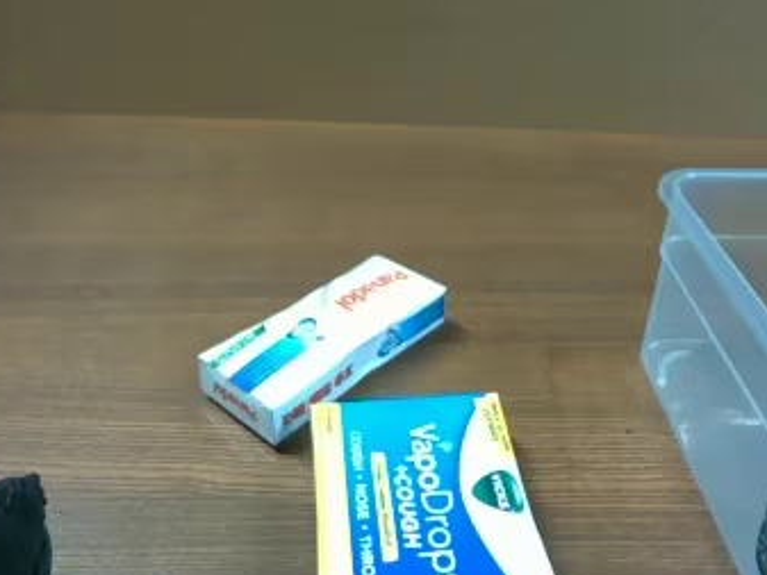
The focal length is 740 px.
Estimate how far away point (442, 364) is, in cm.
37.2
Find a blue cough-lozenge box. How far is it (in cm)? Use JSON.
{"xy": [435, 573], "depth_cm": 24.1}
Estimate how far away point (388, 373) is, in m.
0.363
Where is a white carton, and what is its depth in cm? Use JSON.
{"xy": [299, 357], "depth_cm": 32.8}
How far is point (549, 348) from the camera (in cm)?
38.6
